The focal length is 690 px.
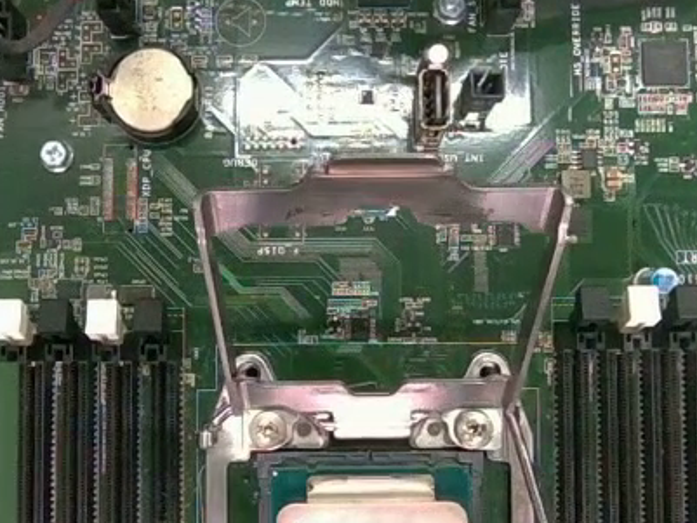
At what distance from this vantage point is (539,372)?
161 mm

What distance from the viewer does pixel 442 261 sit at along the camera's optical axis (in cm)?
16.4

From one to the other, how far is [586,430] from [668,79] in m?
0.086

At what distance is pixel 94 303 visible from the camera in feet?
0.470

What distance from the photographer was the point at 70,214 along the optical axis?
0.164 meters

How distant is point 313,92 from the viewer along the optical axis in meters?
0.169

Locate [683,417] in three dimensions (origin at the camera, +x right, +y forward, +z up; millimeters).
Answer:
(77, 157, -36)

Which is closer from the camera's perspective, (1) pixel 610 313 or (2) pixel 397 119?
(1) pixel 610 313

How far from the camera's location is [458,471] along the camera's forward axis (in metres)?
0.154

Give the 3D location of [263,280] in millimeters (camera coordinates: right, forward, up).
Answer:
(-20, 163, -5)

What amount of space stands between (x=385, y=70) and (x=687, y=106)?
0.073 m

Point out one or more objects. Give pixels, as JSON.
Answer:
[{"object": "cpu cover", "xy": [376, 198]}]

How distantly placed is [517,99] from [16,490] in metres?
0.150

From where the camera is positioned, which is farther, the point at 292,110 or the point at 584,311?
the point at 292,110

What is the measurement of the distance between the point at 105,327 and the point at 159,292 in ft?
0.071

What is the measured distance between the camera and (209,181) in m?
0.166

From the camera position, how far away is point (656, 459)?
0.156m
